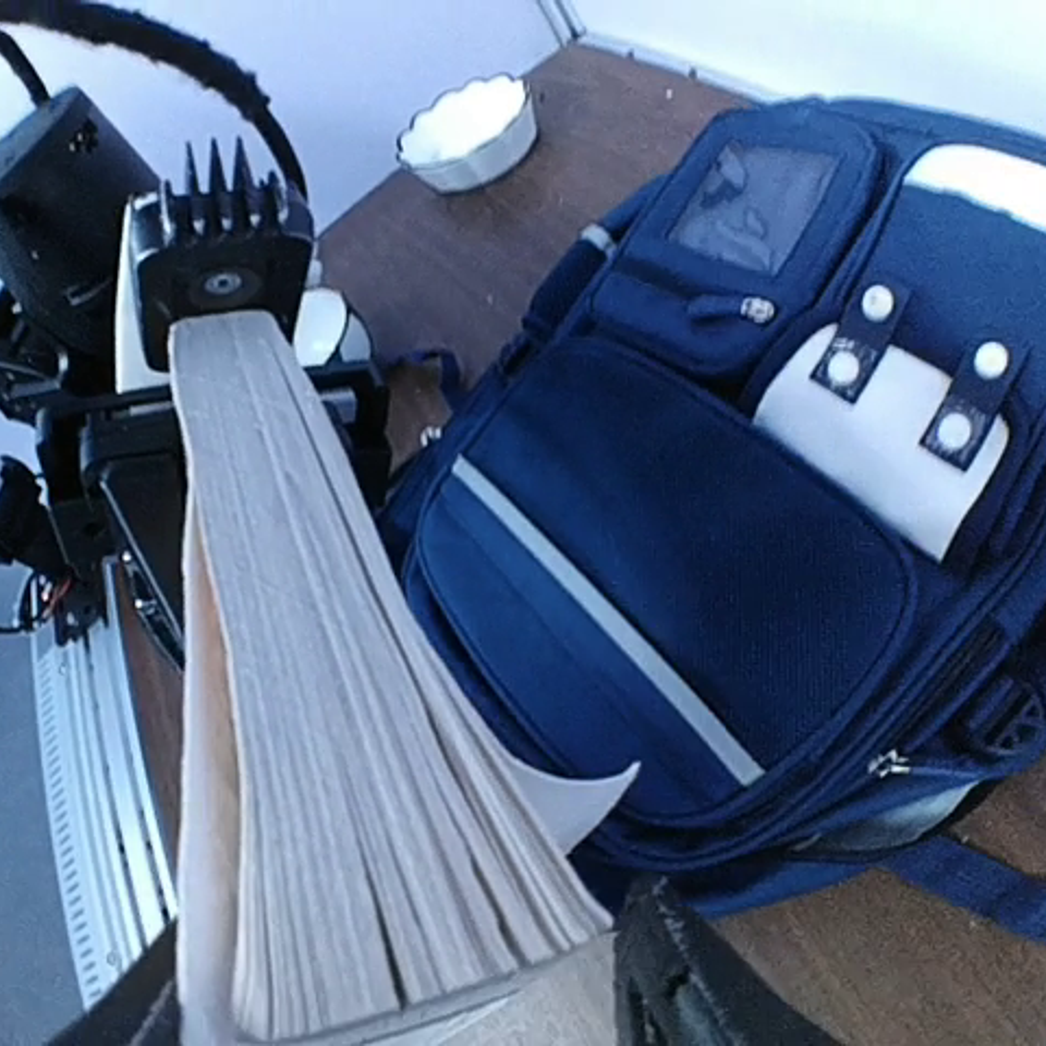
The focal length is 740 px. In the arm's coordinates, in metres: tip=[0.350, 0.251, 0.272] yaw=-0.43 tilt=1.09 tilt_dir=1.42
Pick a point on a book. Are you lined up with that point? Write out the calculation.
Book: pixel (380, 883)
Where the gripper would land if lowered straight down: (434, 914)
Error right in the image: about 0.008 m, ignoring height (the point only appears left of the landing spot because of the viewpoint)
Error up in the image: about 0.002 m
Image right, in the arm's axes = (cos(yaw), sin(yaw)) = (cos(-0.43), sin(-0.43)) = (0.909, -0.417)
Image up, in the arm's axes = (-sin(yaw), cos(yaw)) = (0.417, 0.909)
Move = error right * image right + error up * image up = 0.008 * (0.909, -0.417) + 0.002 * (0.417, 0.909) = (0.008, -0.002) m
Target = tip + move = (0.350, 0.251) + (0.008, -0.002) = (0.358, 0.249) m
Length of the move = sqrt(0.008^2 + (-0.002)^2) = 0.008 m
Lined up (within 0.02 m)? 0.008 < 0.02, so yes
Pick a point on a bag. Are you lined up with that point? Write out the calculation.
Bag: pixel (752, 534)
Where the gripper would land if lowered straight down: (434, 914)
Error right in the image: about 0.055 m
Error up in the image: about 0.143 m
Image right, in the arm's axes = (cos(yaw), sin(yaw)) = (cos(-0.43), sin(-0.43)) = (0.909, -0.417)
Image up, in the arm's axes = (-sin(yaw), cos(yaw)) = (0.417, 0.909)
Move = error right * image right + error up * image up = 0.055 * (0.909, -0.417) + 0.143 * (0.417, 0.909) = (0.110, 0.107) m
Target = tip + move = (0.350, 0.251) + (0.110, 0.107) = (0.460, 0.358) m
Length of the move = sqrt(0.110^2 + 0.107^2) = 0.153 m
Lined up (within 0.02 m)? 0.153 >= 0.02, so no
